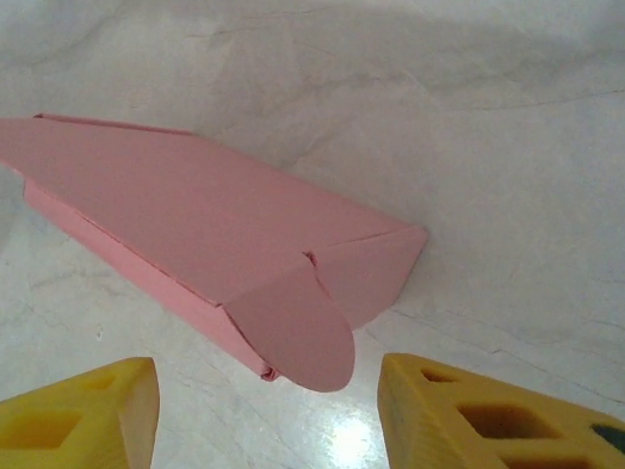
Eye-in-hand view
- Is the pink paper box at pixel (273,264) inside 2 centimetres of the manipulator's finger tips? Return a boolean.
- False
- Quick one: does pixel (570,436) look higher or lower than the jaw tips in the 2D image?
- Lower
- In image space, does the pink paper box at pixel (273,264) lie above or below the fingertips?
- Above
